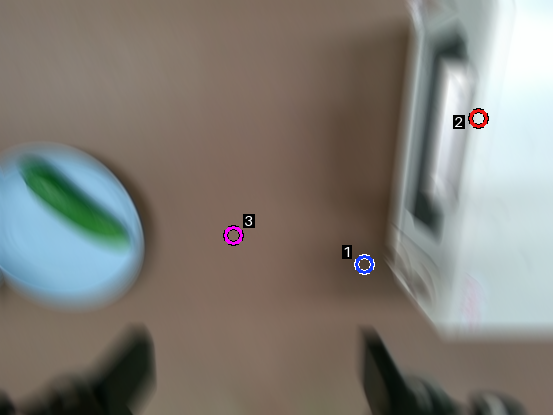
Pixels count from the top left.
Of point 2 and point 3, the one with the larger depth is point 3.
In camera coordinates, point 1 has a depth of 57 cm.
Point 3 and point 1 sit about 22 cm from each other.
